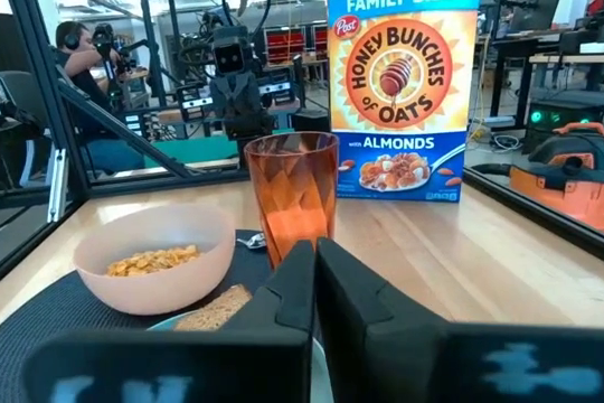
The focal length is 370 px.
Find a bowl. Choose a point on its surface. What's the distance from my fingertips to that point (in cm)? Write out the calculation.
Where the fingertips would meet: at (305, 260), depth ≈ 10.9 cm
Bowl: at (171, 225), depth ≈ 48.2 cm
Ahead = object depth − fingertip depth = 48.2 − 10.9 = 37.3 cm
Right of the fingertips ≈ -14.0 cm
Down from the fingertips ≈ 1.8 cm
Straight-line distance = √(ahead² + right² + down²) = √(37.3² + (-14.0)² + 1.8²) = 39.9 cm
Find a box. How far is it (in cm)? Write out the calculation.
Pixel: (402, 40)
Edge pixels: (330, 100), (469, 100)
Apparent size = 469 − 330 = 139 px
Physical size ≈ 19.1 cm
Depth = focal length × physical size ÷ apparent size = 370 × 19.1 ÷ 139 = 50.8 cm
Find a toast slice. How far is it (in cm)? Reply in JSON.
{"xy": [208, 318], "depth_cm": 31.6}
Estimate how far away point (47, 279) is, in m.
0.467
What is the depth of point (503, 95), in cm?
390.6
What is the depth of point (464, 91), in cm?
48.7
